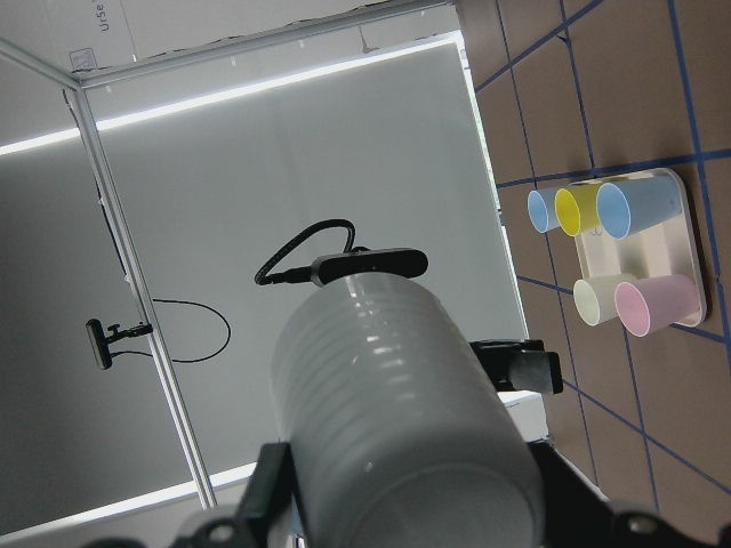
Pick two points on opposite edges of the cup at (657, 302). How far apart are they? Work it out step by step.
Physical span ≈ 6.8 cm
Edges: (653, 277), (662, 328)
Span in pixels = sqrt((662 - 653)^2 + (328 - 277)^2) = 52 px
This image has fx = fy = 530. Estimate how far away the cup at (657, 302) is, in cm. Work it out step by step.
Distance from the camera = focal length * physical span / span in pixels = 530 * 6.8 / 52 = 69.3 cm
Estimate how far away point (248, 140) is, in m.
2.330
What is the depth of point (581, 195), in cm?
79.5
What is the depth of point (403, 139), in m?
2.377
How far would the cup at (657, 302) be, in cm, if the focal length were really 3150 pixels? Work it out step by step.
Distance from the camera = focal length * physical span / span in pixels = 3150 * 6.8 / 52 = 411.9 cm
